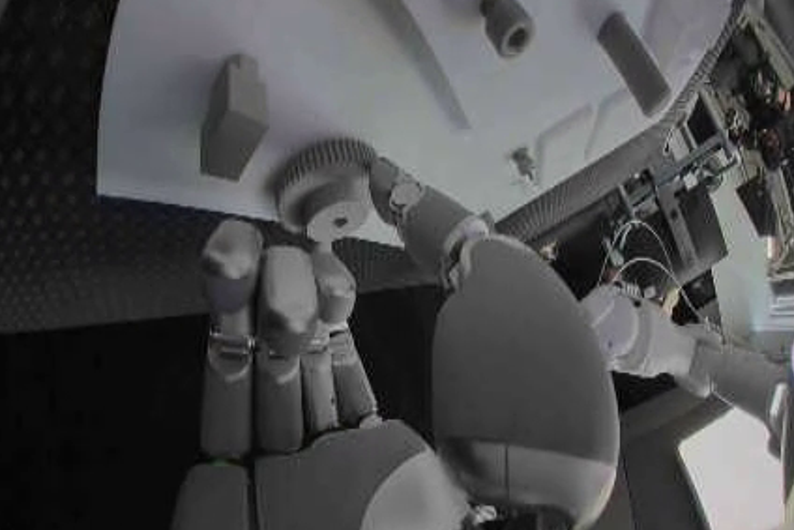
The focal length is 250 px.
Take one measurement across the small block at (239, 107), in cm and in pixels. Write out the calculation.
True span ≈ 3.1 cm
Opposite edges: (220, 177), (254, 58)
Span in pixels = √((254 - 220)² + (177 - 58)²) = 124 px
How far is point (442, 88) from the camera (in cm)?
10.1
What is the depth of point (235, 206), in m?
0.116
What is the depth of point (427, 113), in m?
0.113
